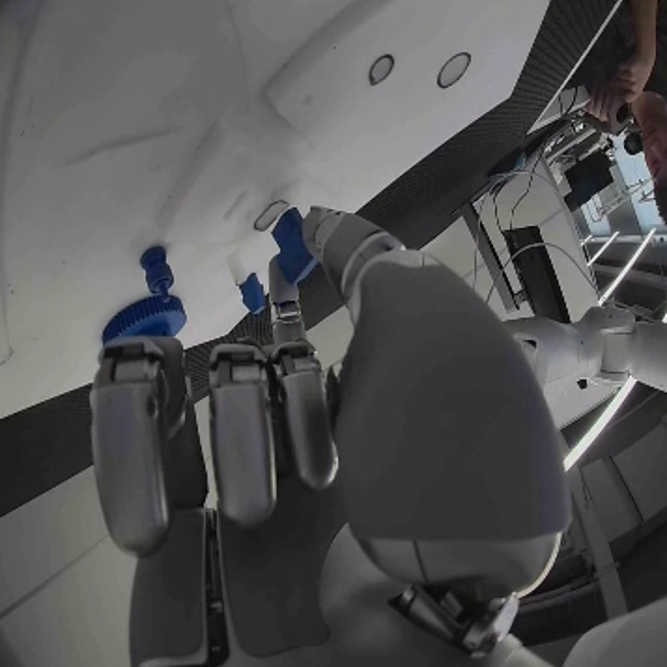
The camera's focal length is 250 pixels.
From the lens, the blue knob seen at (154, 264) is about 10.8cm away.
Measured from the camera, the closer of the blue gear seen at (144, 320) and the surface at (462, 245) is the blue gear seen at (144, 320).
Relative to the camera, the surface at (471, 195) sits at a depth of 60.6cm.
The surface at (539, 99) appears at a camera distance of 19.6cm.
